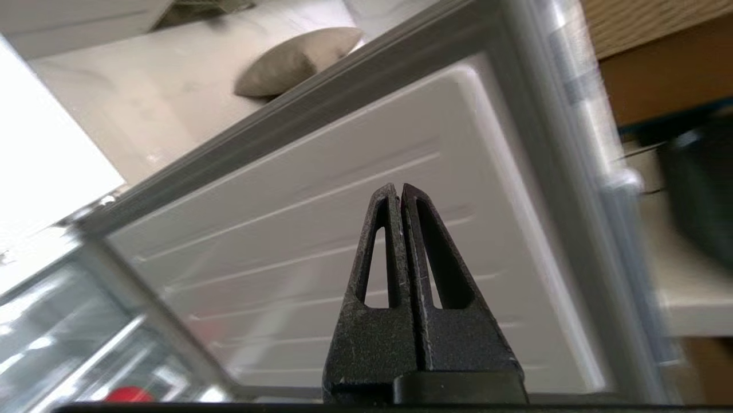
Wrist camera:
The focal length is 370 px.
**Question:** So how far away from us is the point at [235, 377] in this picture? A rough figure will do.
**Answer:** 60 cm

**Question:** In this picture, how far from the camera is the point at [65, 242]? A rough figure will do.
**Answer:** 51 cm

**Question:** How do the point at [228, 365] and the point at [27, 262] compare, which is closer to the camera?
**Answer:** The point at [27, 262]

